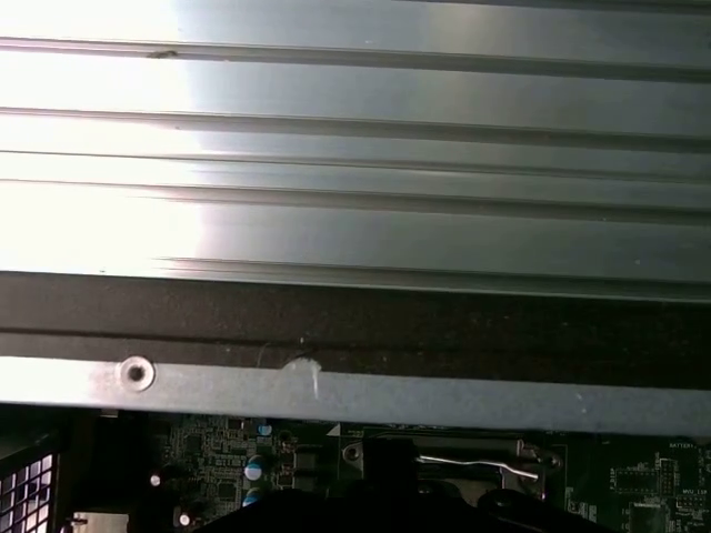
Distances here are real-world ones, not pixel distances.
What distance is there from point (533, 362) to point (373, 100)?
20.3cm

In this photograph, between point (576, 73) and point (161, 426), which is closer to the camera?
point (161, 426)

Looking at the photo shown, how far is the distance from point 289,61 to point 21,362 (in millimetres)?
211

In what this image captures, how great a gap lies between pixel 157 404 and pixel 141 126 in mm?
209

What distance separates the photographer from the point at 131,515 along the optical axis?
0.178m

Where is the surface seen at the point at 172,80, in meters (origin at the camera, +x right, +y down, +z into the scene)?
(-0.095, -0.100, 0.226)

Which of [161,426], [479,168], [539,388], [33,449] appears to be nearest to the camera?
[539,388]

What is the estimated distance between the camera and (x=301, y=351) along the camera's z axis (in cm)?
6.0

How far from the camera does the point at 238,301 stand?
0.197ft

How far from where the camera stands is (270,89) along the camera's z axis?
231 mm

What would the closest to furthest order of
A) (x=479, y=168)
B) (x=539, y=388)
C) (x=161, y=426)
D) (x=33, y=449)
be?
(x=539, y=388)
(x=33, y=449)
(x=161, y=426)
(x=479, y=168)

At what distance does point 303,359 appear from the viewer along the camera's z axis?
6.1 cm

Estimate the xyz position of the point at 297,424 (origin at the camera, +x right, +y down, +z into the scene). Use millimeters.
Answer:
(-27, 72, 206)

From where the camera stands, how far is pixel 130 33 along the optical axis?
0.739 ft

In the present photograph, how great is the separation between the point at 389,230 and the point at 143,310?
0.571 ft

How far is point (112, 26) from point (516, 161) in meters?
0.221

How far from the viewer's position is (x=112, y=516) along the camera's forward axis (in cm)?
17.5

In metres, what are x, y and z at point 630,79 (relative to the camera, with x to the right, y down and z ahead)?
(0.146, -0.102, 0.230)

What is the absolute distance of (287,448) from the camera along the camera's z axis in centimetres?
20.5

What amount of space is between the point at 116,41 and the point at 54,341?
225 millimetres

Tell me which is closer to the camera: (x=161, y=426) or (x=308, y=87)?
(x=161, y=426)

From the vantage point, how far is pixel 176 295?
2.37 inches

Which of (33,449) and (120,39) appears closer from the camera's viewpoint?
(33,449)
